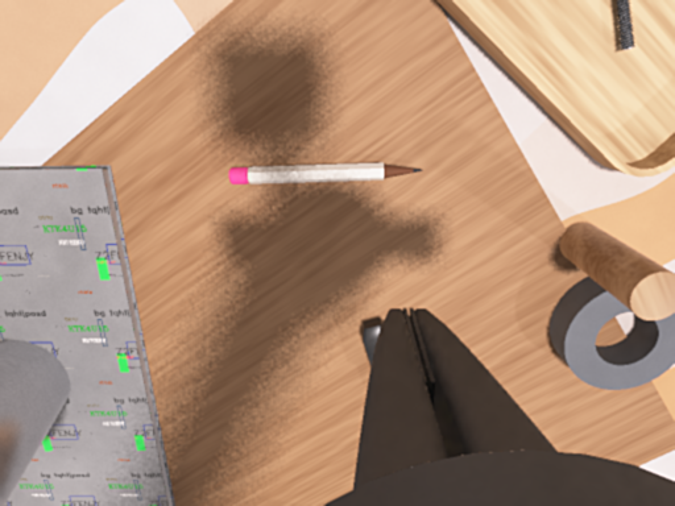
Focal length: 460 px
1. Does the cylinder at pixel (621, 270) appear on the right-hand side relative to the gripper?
Yes.
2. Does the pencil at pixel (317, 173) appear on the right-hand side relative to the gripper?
No.
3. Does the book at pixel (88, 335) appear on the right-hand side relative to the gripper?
No.
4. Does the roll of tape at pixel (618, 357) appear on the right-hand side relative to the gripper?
Yes.
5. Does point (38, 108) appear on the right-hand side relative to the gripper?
No.
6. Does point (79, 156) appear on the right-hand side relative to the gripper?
No.
